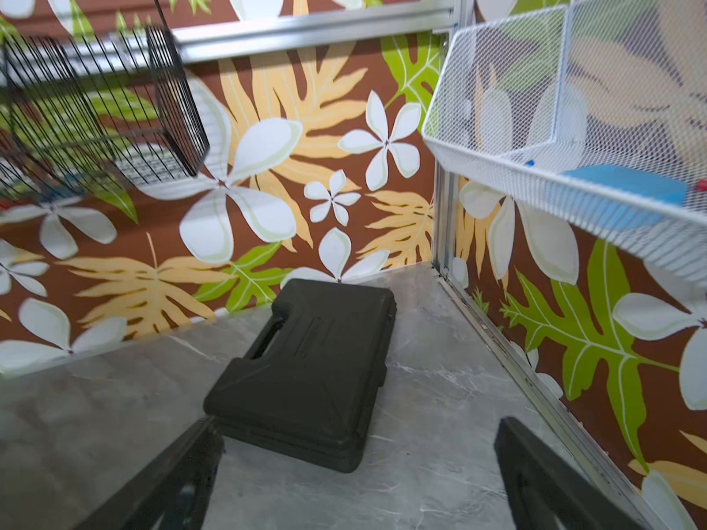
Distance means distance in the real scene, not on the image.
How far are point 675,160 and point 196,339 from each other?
62.4 cm

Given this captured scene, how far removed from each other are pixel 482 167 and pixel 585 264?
196 mm

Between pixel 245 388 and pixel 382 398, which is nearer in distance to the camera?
pixel 245 388

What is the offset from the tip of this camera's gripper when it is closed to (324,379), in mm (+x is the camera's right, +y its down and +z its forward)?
(-36, 75, 255)

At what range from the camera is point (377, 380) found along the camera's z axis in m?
0.372

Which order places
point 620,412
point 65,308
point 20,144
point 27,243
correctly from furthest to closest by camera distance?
point 65,308 → point 27,243 → point 20,144 → point 620,412

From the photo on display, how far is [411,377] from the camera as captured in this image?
412 millimetres

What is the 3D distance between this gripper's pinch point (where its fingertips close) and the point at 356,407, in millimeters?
245

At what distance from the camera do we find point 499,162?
0.638 ft

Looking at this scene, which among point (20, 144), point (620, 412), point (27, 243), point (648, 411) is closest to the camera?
point (648, 411)

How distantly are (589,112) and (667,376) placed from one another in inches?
9.19

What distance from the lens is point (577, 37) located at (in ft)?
0.877

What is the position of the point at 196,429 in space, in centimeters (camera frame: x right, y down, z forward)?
(-4.5, 4.4, 8.6)

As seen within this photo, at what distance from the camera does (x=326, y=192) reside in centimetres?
51.8

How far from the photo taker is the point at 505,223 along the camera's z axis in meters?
0.433

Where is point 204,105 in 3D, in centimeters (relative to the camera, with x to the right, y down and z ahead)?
(-20.5, -20.4, 41.0)

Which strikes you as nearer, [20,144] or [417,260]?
[20,144]

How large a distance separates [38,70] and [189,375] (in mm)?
393

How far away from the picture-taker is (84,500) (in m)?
0.341

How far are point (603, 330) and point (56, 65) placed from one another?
2.156 ft

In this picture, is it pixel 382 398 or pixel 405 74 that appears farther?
pixel 405 74

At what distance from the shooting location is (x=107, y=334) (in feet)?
1.810

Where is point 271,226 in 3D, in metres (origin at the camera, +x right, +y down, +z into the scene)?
(-0.145, -0.063, 0.525)

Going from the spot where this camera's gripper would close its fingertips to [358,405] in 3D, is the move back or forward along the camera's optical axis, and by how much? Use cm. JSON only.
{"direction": "forward", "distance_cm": 22.8}

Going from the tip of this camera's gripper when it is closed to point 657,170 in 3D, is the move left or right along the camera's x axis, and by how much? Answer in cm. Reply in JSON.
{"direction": "right", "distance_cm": 23.6}

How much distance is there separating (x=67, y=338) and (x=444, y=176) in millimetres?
729

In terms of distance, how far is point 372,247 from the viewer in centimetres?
59.8
